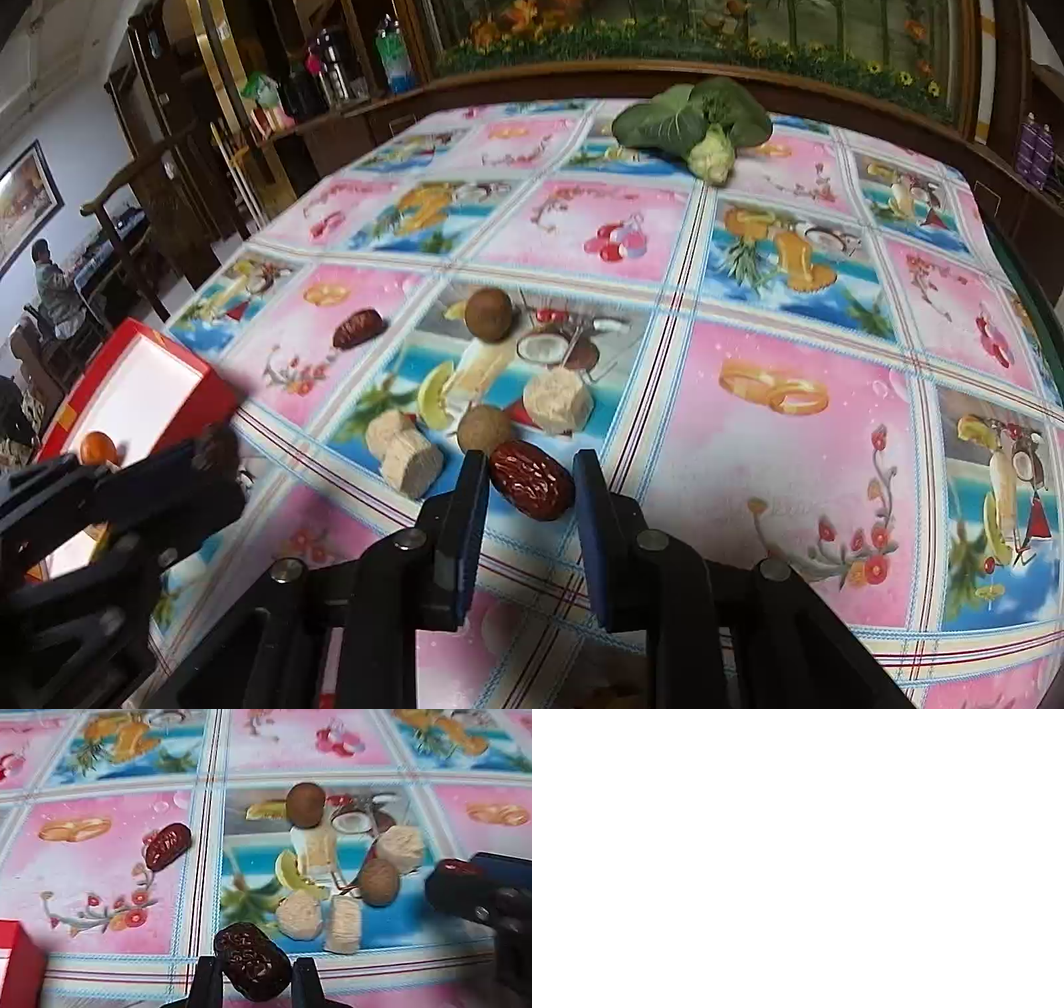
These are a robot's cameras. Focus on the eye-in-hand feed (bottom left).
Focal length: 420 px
1. What's the overall length of the dark wrinkled date at (251,961) (millimeters)? Leave out the unit.
26
2. What's the z-distance of the red box at (18,943) from the camera (millimeters)? Leave out the unit.
157
3. Can you tell how far the dark wrinkled date at (251,961) is from the camera (millimeters)? Leave out the unit.
120
4. Set the gripper width for the dark wrinkled date at (251,961): how wide is it (millimeters)? Leave out the unit.
18
